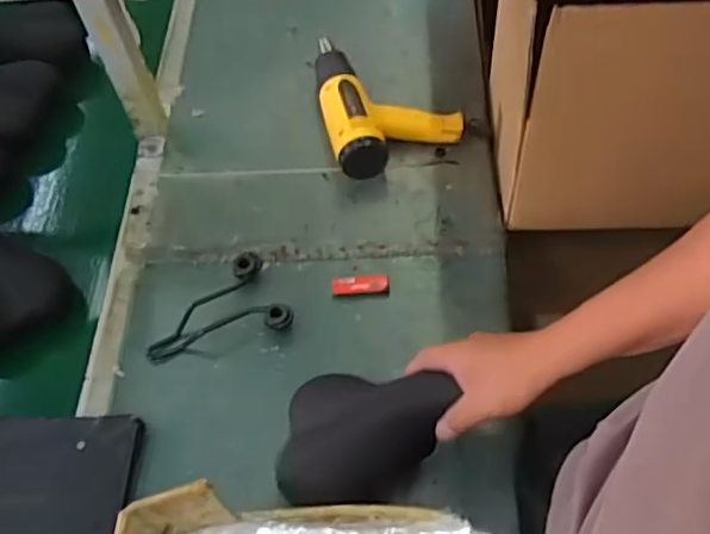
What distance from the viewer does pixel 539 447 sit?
79.3 centimetres

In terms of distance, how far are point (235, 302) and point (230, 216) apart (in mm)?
133

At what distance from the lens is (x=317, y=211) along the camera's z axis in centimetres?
97.4

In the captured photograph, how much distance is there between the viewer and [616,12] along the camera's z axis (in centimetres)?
65.4

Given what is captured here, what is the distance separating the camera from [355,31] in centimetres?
116.4

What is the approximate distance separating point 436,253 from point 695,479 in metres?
0.642

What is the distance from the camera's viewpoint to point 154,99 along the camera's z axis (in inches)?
41.48

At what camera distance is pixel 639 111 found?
2.351ft

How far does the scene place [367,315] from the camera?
0.892 m

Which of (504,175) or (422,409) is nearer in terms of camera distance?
(422,409)

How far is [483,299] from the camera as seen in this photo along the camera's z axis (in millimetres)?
882

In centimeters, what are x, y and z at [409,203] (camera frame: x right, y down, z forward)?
(7.6, -8.9, 96.1)

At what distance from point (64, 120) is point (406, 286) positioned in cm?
66.0

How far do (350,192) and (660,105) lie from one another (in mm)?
436

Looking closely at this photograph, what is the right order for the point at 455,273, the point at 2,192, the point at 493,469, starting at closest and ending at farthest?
the point at 493,469 → the point at 455,273 → the point at 2,192

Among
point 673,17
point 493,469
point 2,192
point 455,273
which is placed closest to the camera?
point 673,17

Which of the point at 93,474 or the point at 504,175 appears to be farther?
the point at 504,175

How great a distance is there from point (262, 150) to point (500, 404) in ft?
2.178

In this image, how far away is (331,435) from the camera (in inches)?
28.13

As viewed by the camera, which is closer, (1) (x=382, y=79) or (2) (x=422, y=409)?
(2) (x=422, y=409)

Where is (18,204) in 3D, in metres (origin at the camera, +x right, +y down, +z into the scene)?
(-0.506, -0.094, 1.030)

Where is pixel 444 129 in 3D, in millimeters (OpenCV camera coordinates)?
(134, -205, 1021)

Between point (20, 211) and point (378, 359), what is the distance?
59.4 cm
